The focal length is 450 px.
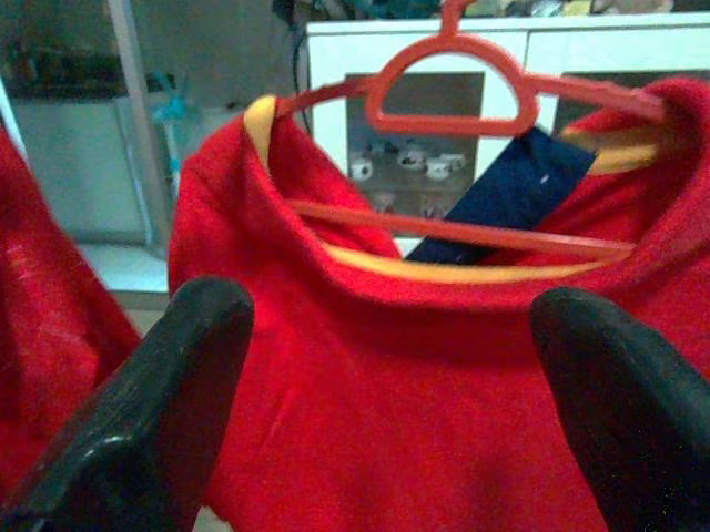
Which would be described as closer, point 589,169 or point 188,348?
point 188,348

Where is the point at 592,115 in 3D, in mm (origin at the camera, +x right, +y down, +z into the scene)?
(111, -72, 209)

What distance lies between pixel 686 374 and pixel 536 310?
0.04 meters

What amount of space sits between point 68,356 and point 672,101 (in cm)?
28.5

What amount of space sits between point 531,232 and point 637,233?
0.136 feet

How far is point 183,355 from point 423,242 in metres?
0.17

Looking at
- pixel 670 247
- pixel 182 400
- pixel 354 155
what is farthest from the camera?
pixel 354 155

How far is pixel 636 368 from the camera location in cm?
6.8

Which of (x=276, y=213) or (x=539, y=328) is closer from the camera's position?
(x=539, y=328)

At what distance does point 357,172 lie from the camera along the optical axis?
2.788ft

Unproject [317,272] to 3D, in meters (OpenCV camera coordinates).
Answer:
(-0.019, 0.002, 0.214)

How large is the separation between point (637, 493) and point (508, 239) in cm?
14.9

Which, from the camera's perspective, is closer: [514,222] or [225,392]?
[225,392]

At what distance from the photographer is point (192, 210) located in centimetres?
23.1

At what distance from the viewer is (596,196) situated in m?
0.21

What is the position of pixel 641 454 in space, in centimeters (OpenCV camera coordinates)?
(4.2, 2.7, 6.6)

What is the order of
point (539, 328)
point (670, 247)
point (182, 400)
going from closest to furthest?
point (182, 400), point (539, 328), point (670, 247)

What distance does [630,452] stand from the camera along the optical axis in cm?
6.9

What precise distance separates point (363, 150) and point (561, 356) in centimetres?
77.0

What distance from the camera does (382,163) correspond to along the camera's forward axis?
834 millimetres

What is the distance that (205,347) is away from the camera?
7.5cm

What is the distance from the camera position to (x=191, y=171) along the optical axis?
0.776 feet

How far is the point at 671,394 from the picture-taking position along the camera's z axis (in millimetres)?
62
